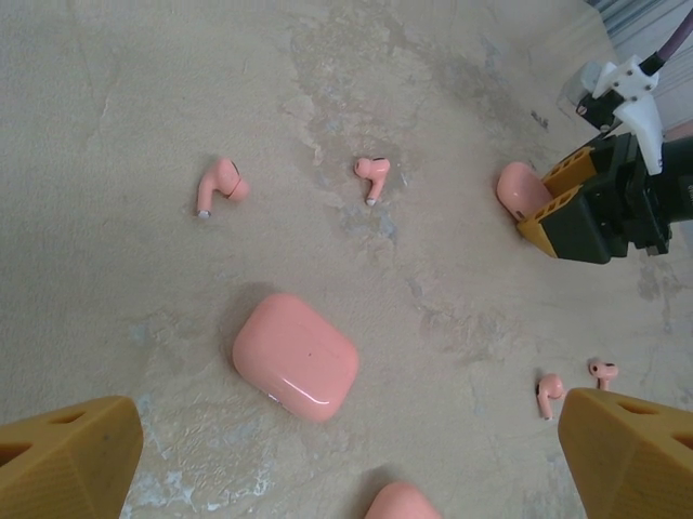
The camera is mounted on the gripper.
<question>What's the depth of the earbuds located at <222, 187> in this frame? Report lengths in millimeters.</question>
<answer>207 millimeters</answer>
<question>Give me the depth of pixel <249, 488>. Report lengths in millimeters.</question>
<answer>182 millimeters</answer>
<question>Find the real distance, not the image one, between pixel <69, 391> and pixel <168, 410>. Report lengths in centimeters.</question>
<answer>4 centimeters</answer>
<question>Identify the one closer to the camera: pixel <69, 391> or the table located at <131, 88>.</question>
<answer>pixel <69, 391></answer>
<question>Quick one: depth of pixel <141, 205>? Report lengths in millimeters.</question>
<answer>191 millimeters</answer>
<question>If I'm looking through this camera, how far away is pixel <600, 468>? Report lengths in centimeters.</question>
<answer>8 centimeters</answer>
